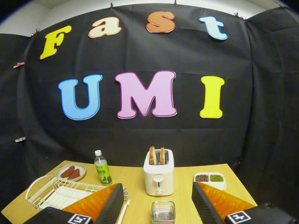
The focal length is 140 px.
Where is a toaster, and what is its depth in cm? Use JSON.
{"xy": [159, 172], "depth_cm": 49.7}
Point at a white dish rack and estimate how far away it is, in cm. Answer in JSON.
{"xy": [59, 193], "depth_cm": 46.4}
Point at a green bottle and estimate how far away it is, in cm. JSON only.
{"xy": [102, 167], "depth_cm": 57.0}
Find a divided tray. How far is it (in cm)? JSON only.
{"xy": [209, 178], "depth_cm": 62.2}
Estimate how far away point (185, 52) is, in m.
0.712
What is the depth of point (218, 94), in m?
0.794
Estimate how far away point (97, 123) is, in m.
0.785
